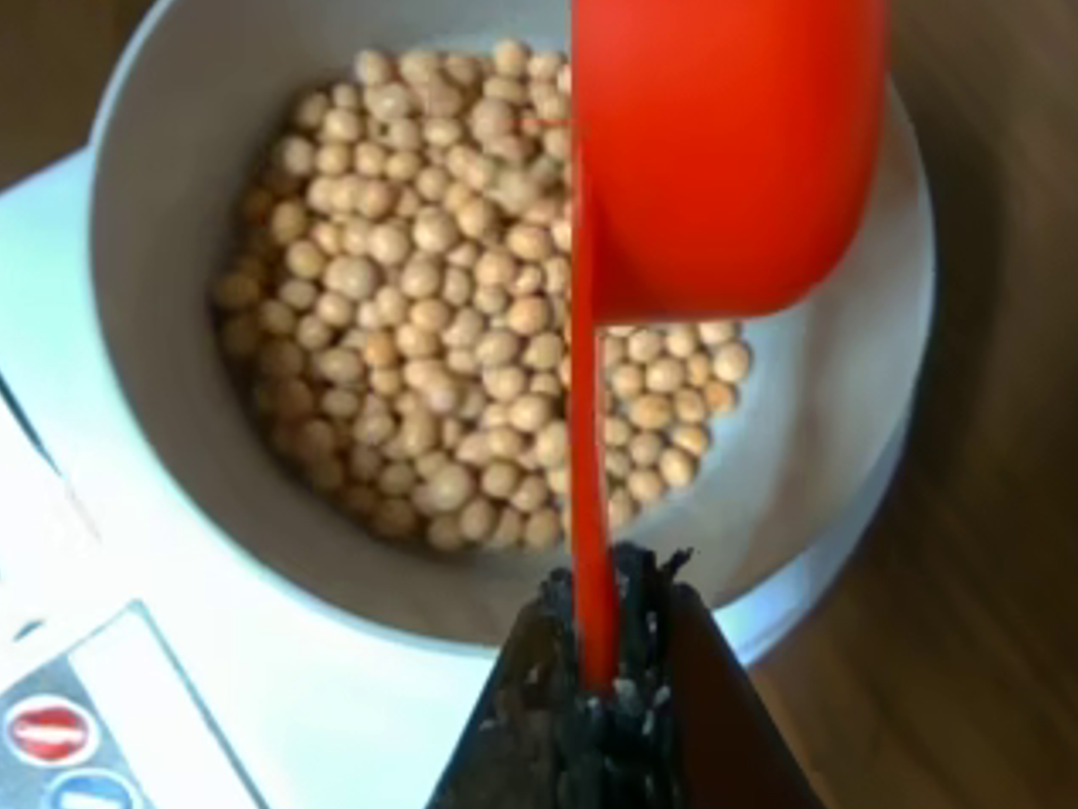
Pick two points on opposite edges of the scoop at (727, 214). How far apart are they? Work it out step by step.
Real span ≈ 3.0 cm
Edge pixels: (577, 213), (860, 215)
Span in pixels = sqrt((860 - 577)^2 + (215 - 213)^2) = 283 px
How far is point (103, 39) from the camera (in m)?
0.243
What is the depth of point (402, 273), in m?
0.184
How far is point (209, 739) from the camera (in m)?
0.189
